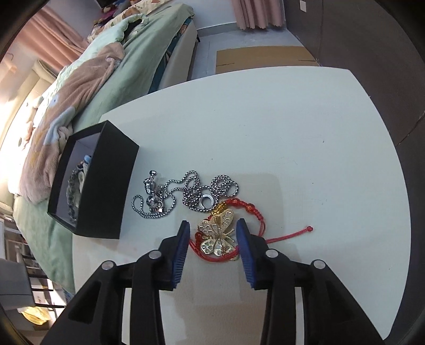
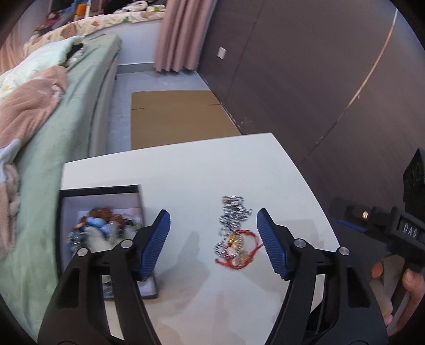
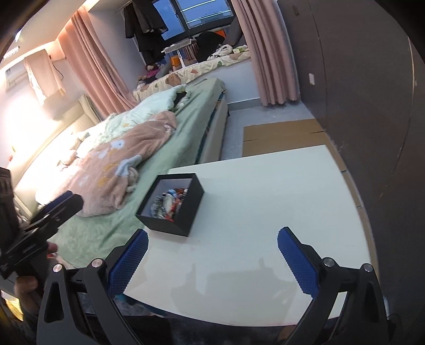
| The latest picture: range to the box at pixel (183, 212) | 293 mm |
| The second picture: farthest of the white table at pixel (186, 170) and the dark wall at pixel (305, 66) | the dark wall |
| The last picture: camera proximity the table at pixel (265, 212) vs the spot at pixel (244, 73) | the table at pixel (265, 212) |
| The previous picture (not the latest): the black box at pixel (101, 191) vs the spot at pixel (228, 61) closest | the black box at pixel (101, 191) |
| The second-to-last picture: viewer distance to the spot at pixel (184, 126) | 984 mm |
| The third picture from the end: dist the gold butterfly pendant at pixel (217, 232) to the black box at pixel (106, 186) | 117 mm |
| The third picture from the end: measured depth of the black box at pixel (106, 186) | 139 mm |
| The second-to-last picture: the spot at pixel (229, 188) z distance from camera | 260 mm |
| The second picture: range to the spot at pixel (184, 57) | 1297 mm |
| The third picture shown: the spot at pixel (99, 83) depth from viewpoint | 1519 mm |
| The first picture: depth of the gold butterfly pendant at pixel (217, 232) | 124 mm |
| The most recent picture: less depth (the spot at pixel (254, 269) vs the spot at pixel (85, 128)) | the spot at pixel (254, 269) |
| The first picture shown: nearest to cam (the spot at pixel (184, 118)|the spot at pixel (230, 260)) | the spot at pixel (230, 260) |
